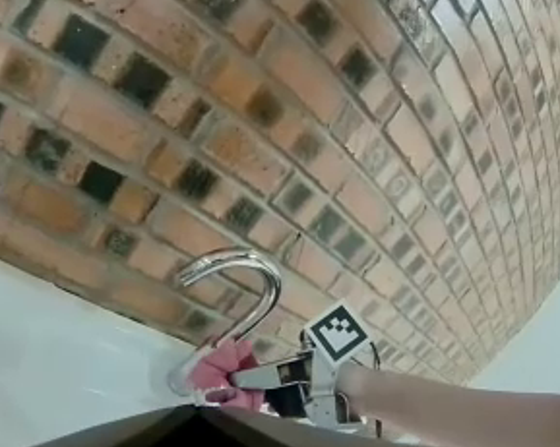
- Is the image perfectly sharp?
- No, it's somewhat soft and blurry.
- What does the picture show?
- A person's arm with a square black-and-white marker near the hand reaches toward a curved chrome faucet, with something pink at its base and a brick-patterned wall around it.
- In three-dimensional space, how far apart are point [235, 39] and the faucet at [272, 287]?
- 29.2 cm
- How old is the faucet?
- Can't tell from the photo.
